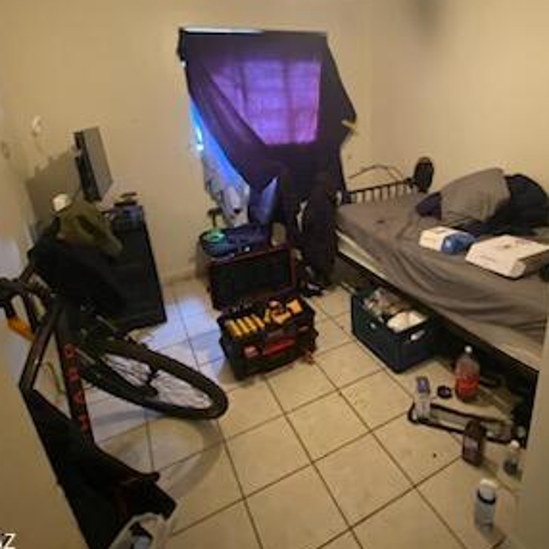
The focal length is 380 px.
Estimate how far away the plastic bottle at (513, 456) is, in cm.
156.7
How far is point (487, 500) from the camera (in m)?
1.361
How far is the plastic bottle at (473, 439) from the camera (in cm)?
162.2
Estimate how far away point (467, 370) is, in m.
1.898
